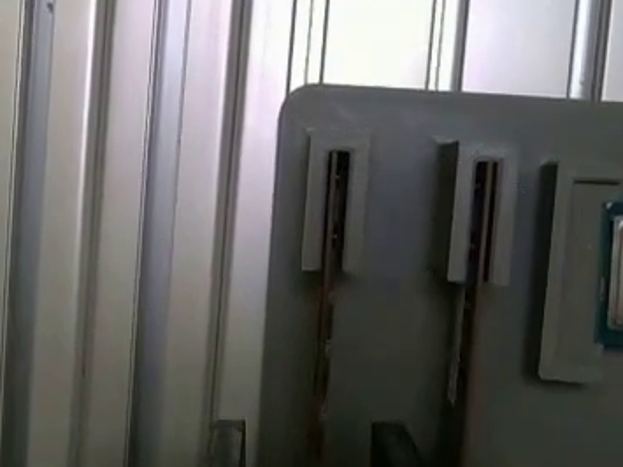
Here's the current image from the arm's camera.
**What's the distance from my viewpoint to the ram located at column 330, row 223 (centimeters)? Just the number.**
18.0

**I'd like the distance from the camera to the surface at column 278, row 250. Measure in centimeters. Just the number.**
18.7

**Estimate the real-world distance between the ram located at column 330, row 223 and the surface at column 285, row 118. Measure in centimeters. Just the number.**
3.2

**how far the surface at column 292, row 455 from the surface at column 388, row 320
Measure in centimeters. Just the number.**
4.6

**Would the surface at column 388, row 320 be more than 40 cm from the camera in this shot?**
no

